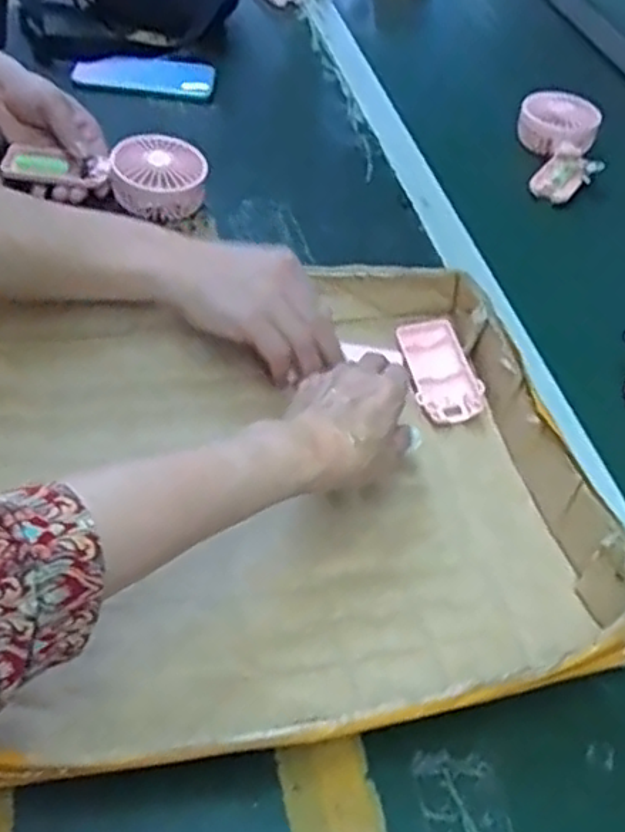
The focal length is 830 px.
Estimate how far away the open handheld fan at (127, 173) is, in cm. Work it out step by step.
Endpoints: (8, 146), (204, 194)
Real size ≈ 19.1 cm
Size in the image = √((204 - 8)² + (194 - 146)²) = 202 px
Depth = focal length × real size / size in the image = 830 × 19.1 / 202 = 78.5 cm
